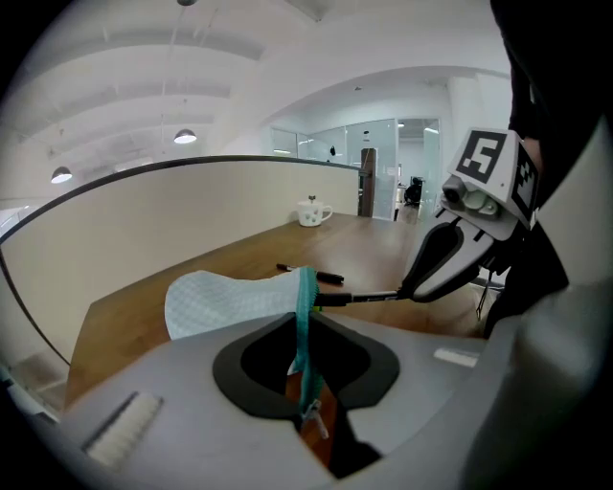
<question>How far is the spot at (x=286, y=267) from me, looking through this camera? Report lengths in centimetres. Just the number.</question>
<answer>29.3</answer>
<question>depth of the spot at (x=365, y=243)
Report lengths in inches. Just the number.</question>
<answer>15.4</answer>
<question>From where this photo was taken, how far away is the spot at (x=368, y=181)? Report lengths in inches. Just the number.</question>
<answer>57.5</answer>
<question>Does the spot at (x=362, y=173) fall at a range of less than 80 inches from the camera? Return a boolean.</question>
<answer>True</answer>
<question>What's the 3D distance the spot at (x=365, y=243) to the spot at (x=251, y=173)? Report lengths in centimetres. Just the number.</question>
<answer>42.2</answer>
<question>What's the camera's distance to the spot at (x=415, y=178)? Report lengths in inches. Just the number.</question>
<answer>136.3</answer>
